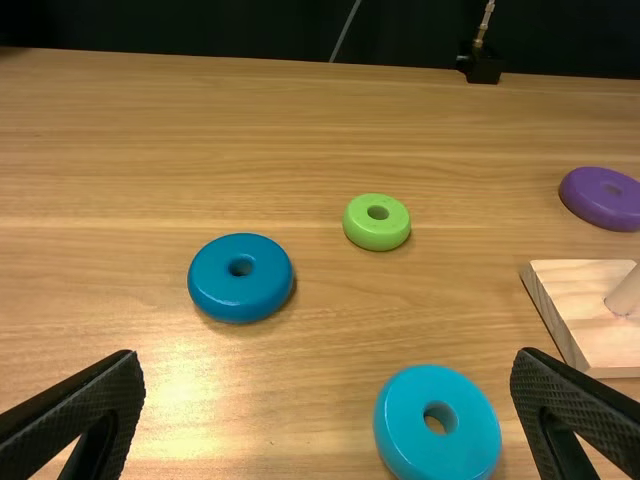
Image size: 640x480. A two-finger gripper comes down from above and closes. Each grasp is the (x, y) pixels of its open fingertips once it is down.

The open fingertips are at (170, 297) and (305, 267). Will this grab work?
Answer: Yes

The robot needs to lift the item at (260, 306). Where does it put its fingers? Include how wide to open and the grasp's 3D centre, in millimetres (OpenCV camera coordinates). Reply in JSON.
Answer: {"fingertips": [[172, 292], [306, 275]], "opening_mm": 88, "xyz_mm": [-54, 30, 258]}

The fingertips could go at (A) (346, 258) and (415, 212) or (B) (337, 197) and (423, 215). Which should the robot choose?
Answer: A

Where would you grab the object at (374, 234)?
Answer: [[330, 218], [421, 238]]

